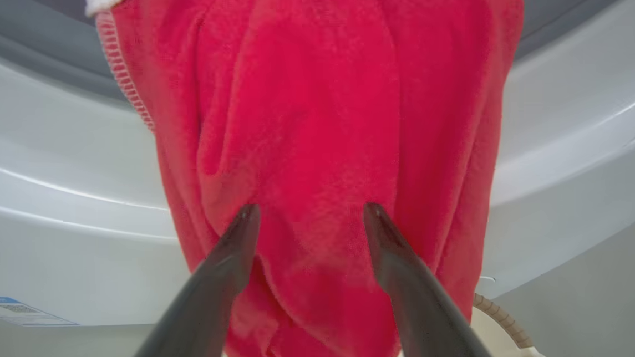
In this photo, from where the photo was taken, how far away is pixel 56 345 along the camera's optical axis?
0.300m

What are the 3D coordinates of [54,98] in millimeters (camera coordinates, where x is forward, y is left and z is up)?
(103, 109, 33)

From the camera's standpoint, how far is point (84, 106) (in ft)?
0.355

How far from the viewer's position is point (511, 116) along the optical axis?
130mm

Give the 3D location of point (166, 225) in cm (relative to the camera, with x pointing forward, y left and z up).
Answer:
(16.5, 9.4, -2.9)

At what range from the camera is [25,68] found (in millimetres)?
95

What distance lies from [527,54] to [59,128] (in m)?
0.205

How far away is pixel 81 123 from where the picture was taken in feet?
0.371

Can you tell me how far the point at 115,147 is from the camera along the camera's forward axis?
125 millimetres

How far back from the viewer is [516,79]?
115 millimetres

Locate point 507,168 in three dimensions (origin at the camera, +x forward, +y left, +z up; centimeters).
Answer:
(14.9, -10.5, 0.5)

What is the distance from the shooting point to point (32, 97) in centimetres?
10.0

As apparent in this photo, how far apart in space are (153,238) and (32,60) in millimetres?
108

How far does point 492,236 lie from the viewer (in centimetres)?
20.1
